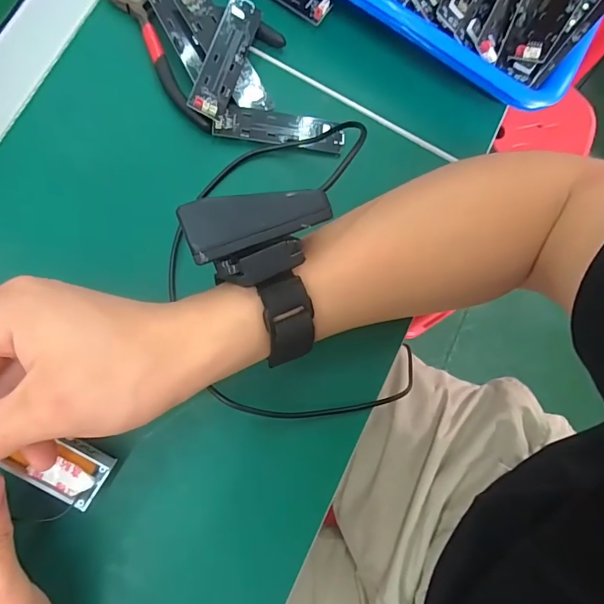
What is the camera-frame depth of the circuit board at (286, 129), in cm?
30.7
